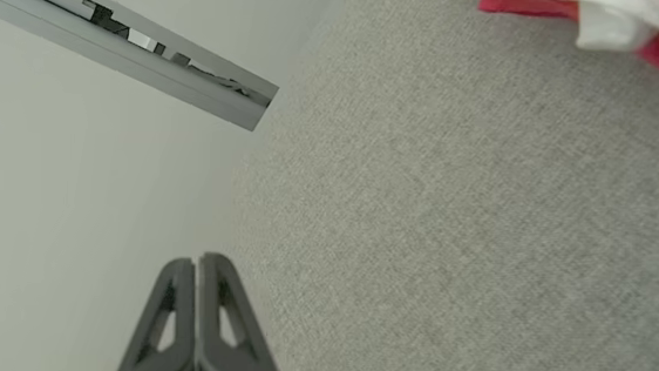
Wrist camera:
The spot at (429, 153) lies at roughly 9.2 in from the camera.
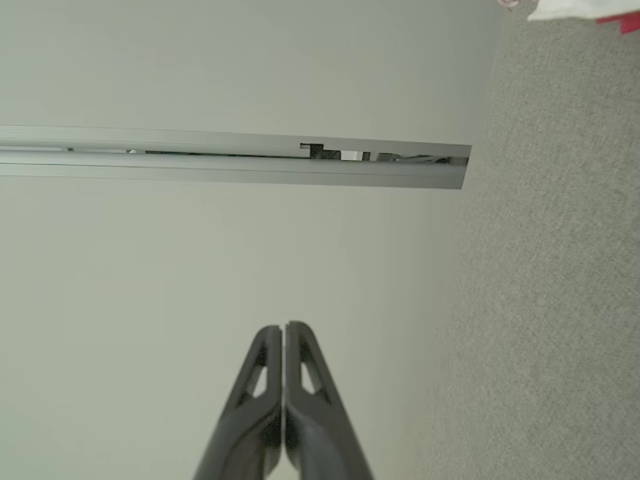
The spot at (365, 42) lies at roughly 24.9 in from the camera.
